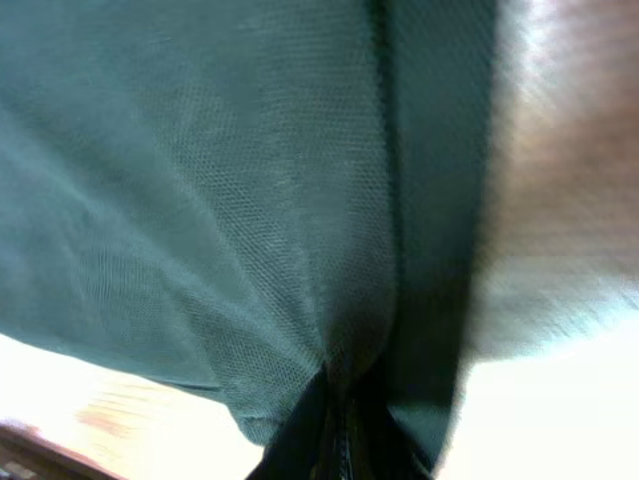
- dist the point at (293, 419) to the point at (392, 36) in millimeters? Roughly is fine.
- 66 mm.
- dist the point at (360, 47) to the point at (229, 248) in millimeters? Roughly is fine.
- 59 mm.
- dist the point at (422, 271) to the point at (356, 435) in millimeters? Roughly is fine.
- 38 mm.
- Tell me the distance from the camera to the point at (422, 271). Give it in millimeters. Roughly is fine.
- 91 mm.
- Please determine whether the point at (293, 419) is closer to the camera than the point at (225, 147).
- Yes.
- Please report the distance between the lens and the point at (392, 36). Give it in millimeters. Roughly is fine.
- 72 mm.
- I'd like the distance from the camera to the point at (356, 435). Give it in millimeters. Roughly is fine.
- 65 mm.
